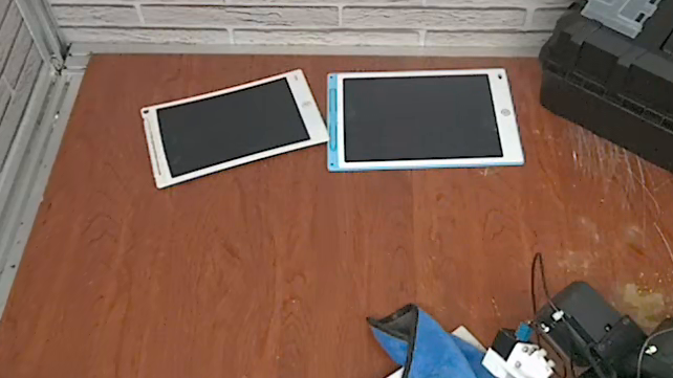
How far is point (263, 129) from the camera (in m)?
1.131
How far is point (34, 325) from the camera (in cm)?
93.2
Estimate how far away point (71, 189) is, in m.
1.076
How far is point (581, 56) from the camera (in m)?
1.036
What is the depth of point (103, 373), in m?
0.899
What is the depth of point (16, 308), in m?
0.951
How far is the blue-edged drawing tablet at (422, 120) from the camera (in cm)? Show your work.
Real size ≈ 29.1 cm
Edges: (325, 122), (519, 117)
Apparent size = sqrt((519 - 325)^2 + (122 - 117)^2) = 194 px
Focal length ≈ 760 px
Distance from the camera = focal length * real size / apparent size = 760 * 29.1 / 194 = 114.0 cm
